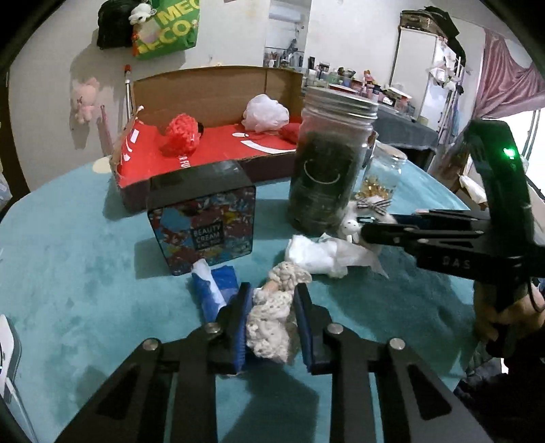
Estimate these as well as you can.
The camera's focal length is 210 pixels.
Depth-wise, which is further back, the cardboard box located at (211, 82) or the patterned tin located at (204, 222)?
Answer:
The cardboard box
Of the white puff located at (266, 112) and the blue packet located at (215, 290), which has the smaller depth?
Answer:
The blue packet
What depth would a depth sensor at the camera report for the red crochet ball located at (181, 136)?
Answer:
257 mm
Would you say point (215, 281) lies more than 90 mm from where the camera is? Yes or no?
Answer:
Yes
Work out how far point (399, 171) is from the camera's viewpoint.
Answer:
195 mm
Checking: how far is the blue packet located at (215, 290) from the patterned tin located at (204, 222)?
Answer:
43 mm
